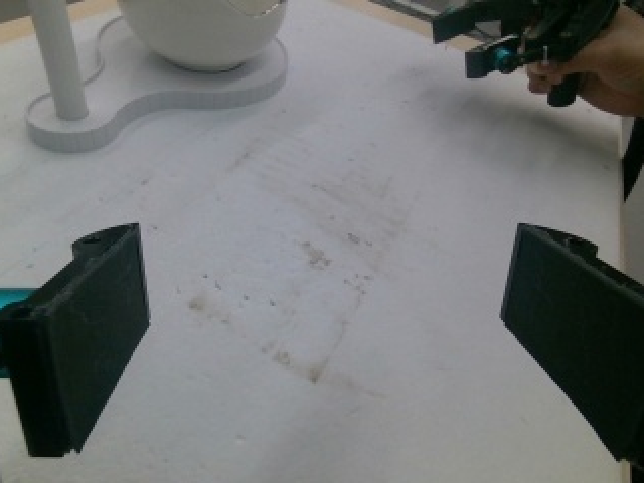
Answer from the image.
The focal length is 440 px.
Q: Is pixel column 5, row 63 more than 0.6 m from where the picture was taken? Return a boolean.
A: false
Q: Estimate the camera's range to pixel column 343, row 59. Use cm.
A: It's 45.7 cm away.
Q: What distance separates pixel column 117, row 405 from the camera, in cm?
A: Estimated at 17.8 cm.
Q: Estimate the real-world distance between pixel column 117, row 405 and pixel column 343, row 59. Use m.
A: Straight line: 0.396 m.
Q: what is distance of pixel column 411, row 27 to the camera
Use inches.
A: The camera is 23.1 in from pixel column 411, row 27.
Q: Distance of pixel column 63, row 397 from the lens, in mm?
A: The camera is 65 mm from pixel column 63, row 397.
